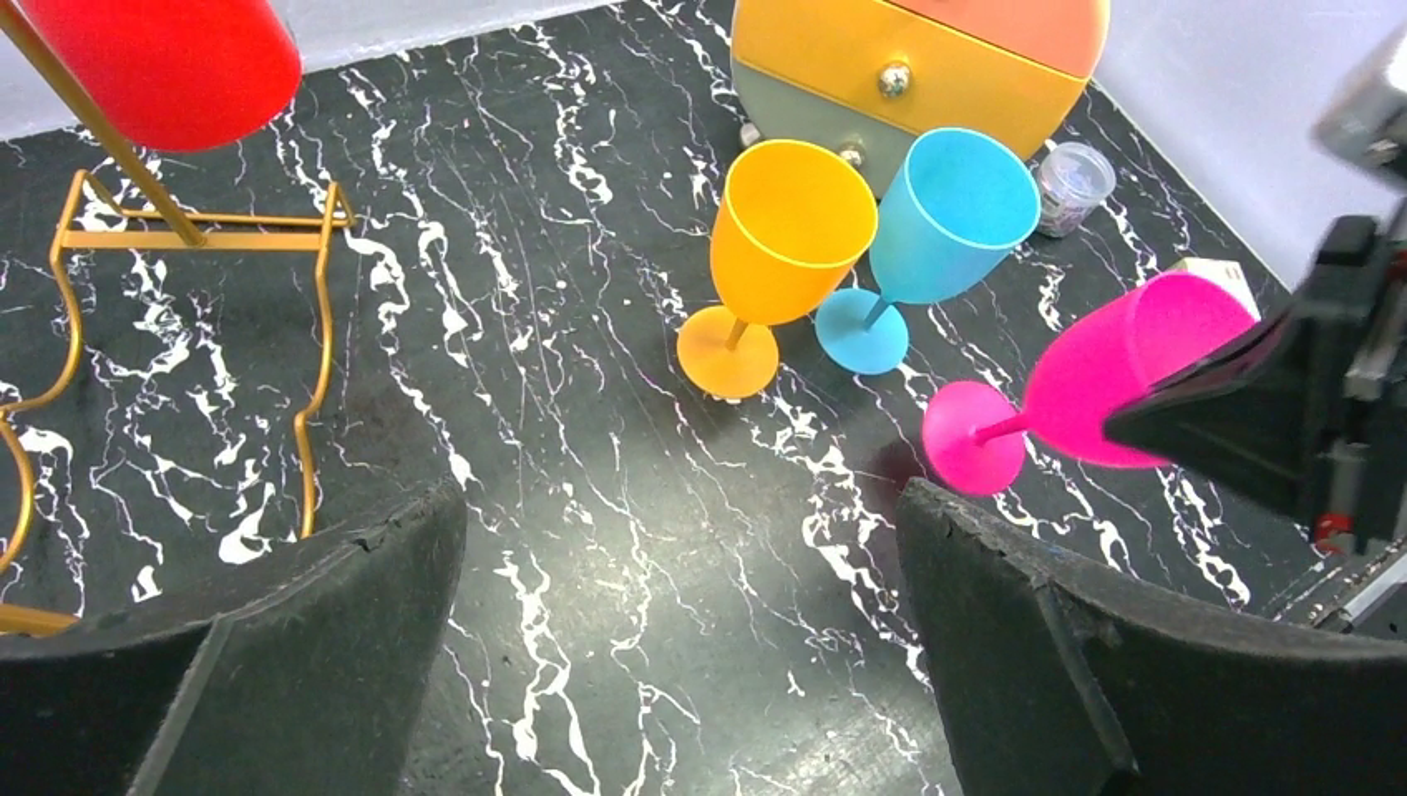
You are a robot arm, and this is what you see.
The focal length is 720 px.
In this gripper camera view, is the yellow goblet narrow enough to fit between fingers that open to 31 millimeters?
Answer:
No
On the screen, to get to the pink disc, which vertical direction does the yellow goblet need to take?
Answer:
Down
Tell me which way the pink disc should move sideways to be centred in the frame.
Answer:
Left
